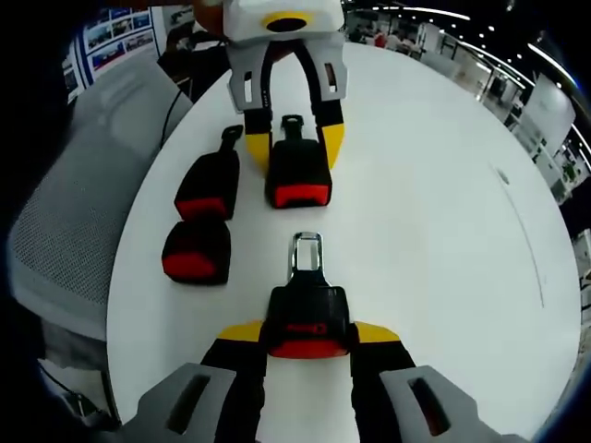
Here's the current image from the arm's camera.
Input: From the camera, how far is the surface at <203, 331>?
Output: The camera is 0.122 m from the surface at <203, 331>.
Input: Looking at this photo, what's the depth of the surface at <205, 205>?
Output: Roughly 0.145 m from the viewpoint.
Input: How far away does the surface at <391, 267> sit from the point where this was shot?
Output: The depth is 0.148 m.
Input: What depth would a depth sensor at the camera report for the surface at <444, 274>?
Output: Roughly 0.142 m from the viewpoint.
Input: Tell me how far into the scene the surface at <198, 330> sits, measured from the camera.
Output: The camera is 0.122 m from the surface at <198, 330>.
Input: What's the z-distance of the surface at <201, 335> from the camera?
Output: Estimated at 0.120 m.
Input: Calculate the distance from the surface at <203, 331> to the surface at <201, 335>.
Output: I get 0.004 m.
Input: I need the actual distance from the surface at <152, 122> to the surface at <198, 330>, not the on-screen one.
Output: Roughly 0.359 m.
